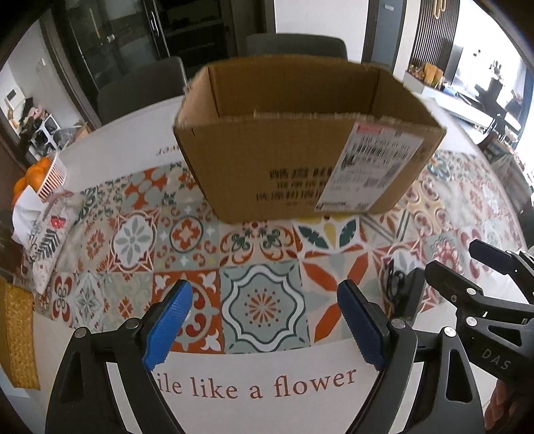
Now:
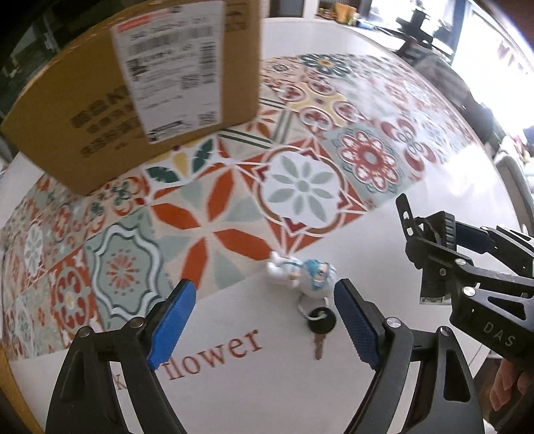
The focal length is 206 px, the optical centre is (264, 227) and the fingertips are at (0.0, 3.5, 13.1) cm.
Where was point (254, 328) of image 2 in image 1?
[354, 368]
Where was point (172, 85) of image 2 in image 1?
[360, 181]
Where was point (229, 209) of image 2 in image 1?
[362, 284]
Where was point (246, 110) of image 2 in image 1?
[386, 207]
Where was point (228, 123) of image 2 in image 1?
[370, 211]
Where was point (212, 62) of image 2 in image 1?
[391, 176]
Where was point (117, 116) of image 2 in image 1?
[308, 184]
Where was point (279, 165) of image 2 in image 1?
[397, 259]
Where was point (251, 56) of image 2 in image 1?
[413, 176]
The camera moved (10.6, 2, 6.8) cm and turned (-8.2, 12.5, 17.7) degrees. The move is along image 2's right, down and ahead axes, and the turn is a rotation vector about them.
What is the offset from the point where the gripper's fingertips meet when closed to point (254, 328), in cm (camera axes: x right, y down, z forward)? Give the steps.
Match in image 1: (354, 368)
Lens distortion: too large to triangulate
Depth ≈ 14.6 cm
Right of the camera ≈ -0.8 cm
Down from the camera ≈ 7.8 cm
From the fingertips = (right, down, depth) − fingertips = (-0.8, 7.8, 14.6) − (0.0, 3.5, 13.1) = (-0.8, 4.3, 1.5) cm
Between the fingers? no
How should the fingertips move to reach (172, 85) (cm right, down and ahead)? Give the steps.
Match in image 1: (360, 181)
Lens distortion: too large to triangulate
Depth ≈ 12.4 cm
Right of the camera ≈ -7.4 cm
Down from the camera ≈ -11.4 cm
From the fingertips = (right, down, depth) − fingertips = (-7.4, -11.4, 12.4) − (0.0, 3.5, 13.1) = (-7.4, -14.9, -0.7) cm
Between the fingers? no
